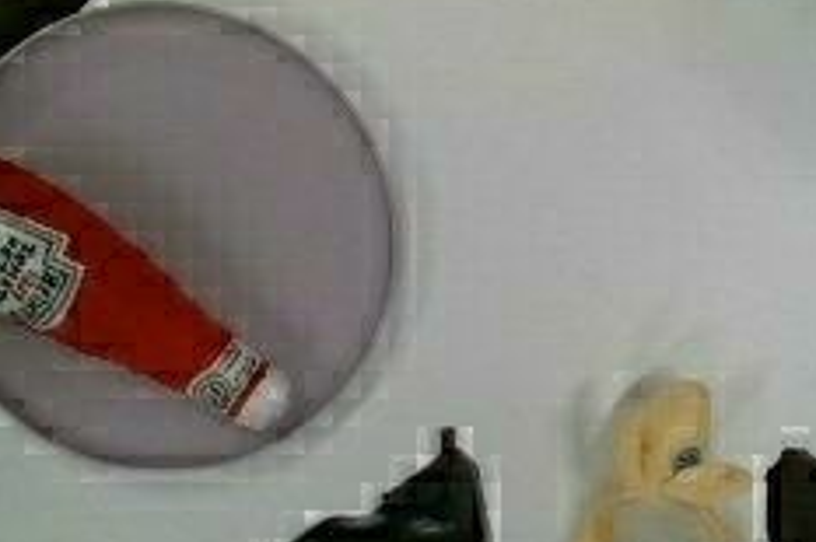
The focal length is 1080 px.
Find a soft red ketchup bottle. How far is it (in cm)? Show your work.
Pixel: (82, 291)
Edges: (70, 346), (125, 237)
Apparent size = sqrt((125 - 70)^2 + (346 - 237)^2) = 122 px
Real size: about 6.1 cm
Depth = focal length * real size / apparent size = 1080 * 6.1 / 122 = 54.0 cm
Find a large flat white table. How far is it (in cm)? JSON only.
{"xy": [639, 173], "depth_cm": 60.7}
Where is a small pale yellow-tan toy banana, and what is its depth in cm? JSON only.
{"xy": [653, 484], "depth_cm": 60.4}
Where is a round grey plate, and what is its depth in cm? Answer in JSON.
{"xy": [264, 141], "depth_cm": 60.1}
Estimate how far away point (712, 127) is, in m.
0.61
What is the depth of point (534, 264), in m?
0.60
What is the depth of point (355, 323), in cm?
59.6
